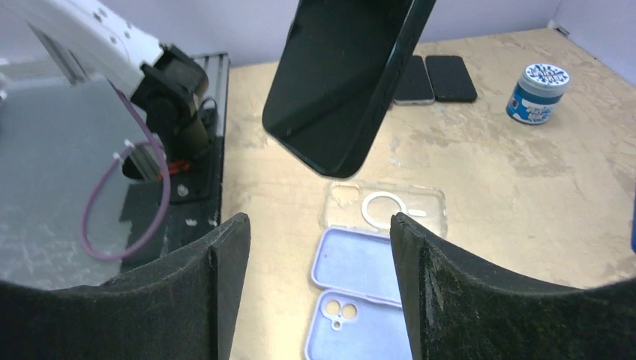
**Looking at this photo, what's the depth of the spot at pixel (113, 195)?
[A] 81.1 centimeters
[B] 44.6 centimeters**
[B] 44.6 centimeters

**Work out which of the spot at pixel (586, 231) and the spot at pixel (585, 48) is closer to the camera.
[A] the spot at pixel (585, 48)
[B] the spot at pixel (586, 231)**
[B] the spot at pixel (586, 231)

**Can you tell me whether the spot at pixel (316, 146) or the spot at pixel (350, 257) is closer to the camera?
[A] the spot at pixel (316, 146)
[B] the spot at pixel (350, 257)**
[A] the spot at pixel (316, 146)

**What depth does the camera see the spot at pixel (317, 309) at?
[A] 53.9 centimeters
[B] 33.2 centimeters
[C] 12.6 centimeters
[D] 20.4 centimeters**
[B] 33.2 centimeters

**what is distance of the spot at pixel (215, 184) to the camera
[A] 14.2 centimeters
[B] 80.7 centimeters
[C] 45.2 centimeters
[D] 25.3 centimeters**
[C] 45.2 centimeters

**What's the as-the-crow-flies distance from the spot at pixel (350, 257) to the spot at pixel (113, 195)?
[A] 33.7 centimeters
[B] 18.5 centimeters**
[A] 33.7 centimeters

